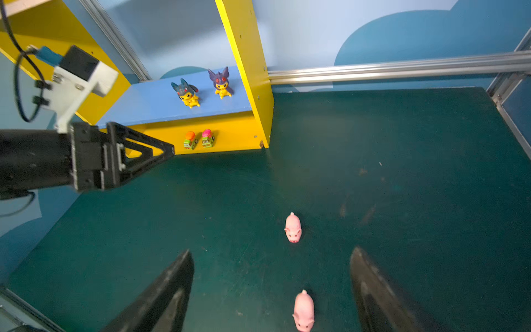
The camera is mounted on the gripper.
Q: Which way should the end effector shift to line up with the small pink soft-plastic pig @ (294,231), left or right?
A: Right.
Q: Would a 50 cm advance of the TCP along its approach vector fall short of the small pink soft-plastic pig @ (294,231)? Yes or no?
A: No.
